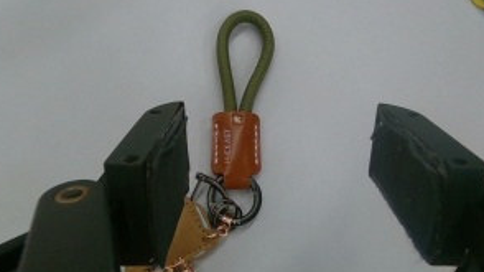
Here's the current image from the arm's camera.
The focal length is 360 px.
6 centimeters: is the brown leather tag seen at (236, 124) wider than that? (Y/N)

N

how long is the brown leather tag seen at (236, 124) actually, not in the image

About 4.0 centimeters

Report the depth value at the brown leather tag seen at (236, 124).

About 18.6 centimeters

